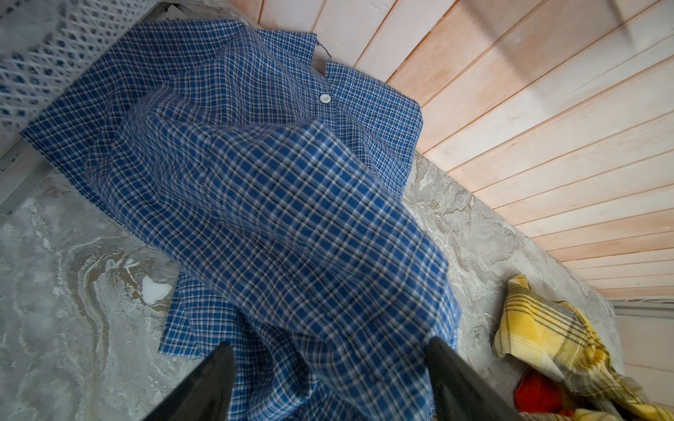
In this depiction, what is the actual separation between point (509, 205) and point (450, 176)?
0.461 ft

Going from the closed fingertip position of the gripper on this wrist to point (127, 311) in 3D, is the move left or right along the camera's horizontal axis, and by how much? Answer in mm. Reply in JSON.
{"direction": "left", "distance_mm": 155}

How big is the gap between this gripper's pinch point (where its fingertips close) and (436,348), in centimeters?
4.1

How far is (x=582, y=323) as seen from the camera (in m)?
0.397

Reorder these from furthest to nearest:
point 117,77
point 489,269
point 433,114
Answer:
point 489,269 > point 433,114 > point 117,77

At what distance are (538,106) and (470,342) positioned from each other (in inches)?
12.53

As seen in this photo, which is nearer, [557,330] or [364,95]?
[364,95]

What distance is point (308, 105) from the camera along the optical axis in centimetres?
25.6

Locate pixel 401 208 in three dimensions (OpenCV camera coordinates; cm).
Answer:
(3.2, -0.3, 10.7)

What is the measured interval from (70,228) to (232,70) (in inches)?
6.66

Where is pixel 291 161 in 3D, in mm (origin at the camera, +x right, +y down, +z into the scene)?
(-18, -23, 106)

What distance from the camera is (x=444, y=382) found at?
0.261ft

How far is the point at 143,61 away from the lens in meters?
0.207

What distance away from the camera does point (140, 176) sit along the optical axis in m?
0.150

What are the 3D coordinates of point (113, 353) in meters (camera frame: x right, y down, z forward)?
(-0.158, 0.094, 0.172)

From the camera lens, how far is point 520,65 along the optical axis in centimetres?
27.9

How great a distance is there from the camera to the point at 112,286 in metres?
0.179

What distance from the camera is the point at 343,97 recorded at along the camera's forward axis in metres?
0.287

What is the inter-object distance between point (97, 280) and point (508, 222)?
0.608 m

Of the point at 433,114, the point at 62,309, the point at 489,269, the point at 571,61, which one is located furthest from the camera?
the point at 489,269

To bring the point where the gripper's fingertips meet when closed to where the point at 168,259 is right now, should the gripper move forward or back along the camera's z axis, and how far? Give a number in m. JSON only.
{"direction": "forward", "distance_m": 0.106}

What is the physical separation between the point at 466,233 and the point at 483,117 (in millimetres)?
171

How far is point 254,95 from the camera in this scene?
0.697 feet

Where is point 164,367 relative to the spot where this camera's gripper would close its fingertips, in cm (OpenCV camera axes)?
(-12.8, 5.9, 8.9)

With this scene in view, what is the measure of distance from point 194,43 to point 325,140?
225 millimetres

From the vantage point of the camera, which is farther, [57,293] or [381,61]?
[381,61]
